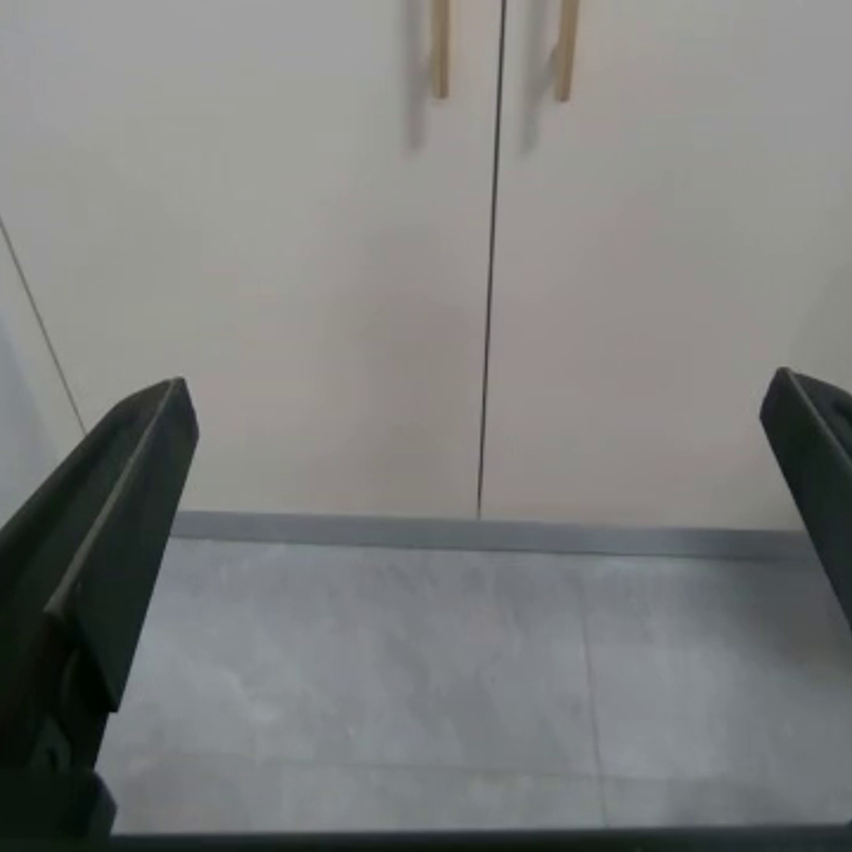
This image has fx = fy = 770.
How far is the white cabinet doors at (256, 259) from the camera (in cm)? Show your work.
Real span: about 40.8 cm
Edge pixels: (20, 259), (486, 259)
Span in the image = 486 - 20 = 466 px
Depth = focal length * real span / span in the image = 770 * 40.8 / 466 = 67.4 cm
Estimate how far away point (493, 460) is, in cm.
82.2
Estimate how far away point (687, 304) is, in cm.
67.4
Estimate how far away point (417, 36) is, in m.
0.537
